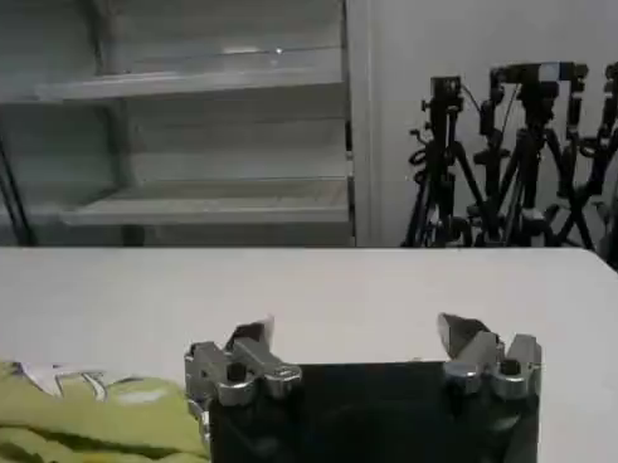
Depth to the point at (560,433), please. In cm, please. 29.7
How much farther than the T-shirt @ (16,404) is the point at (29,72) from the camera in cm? 87.3
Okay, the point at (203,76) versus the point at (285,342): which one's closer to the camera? point at (285,342)
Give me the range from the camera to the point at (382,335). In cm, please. 44.7
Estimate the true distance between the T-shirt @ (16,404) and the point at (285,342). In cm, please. 24.5
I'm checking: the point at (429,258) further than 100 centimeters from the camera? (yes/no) no
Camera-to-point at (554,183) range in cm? 123.4
